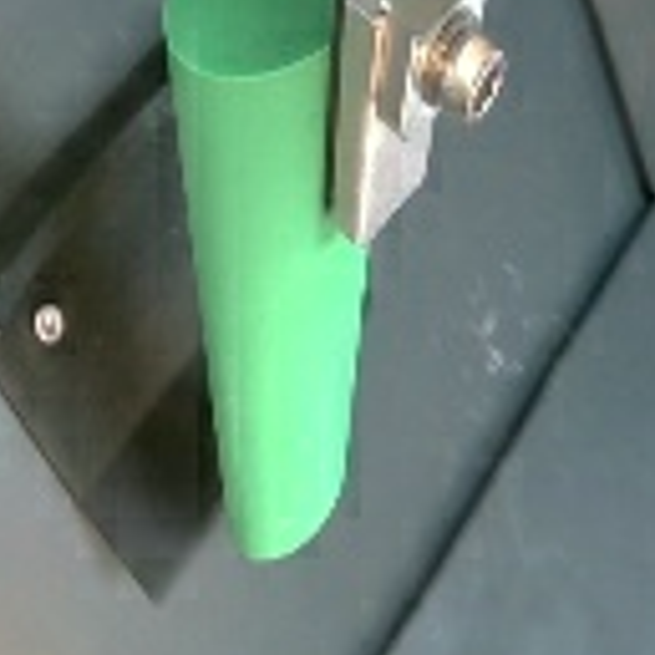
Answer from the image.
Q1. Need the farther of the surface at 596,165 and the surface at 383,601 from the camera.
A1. surface at 596,165

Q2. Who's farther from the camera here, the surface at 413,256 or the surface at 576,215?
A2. surface at 576,215

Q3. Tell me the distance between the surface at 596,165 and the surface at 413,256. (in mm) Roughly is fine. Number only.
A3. 141

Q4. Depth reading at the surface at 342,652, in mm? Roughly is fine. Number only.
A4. 370

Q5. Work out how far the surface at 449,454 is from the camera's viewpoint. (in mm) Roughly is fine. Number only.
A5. 402

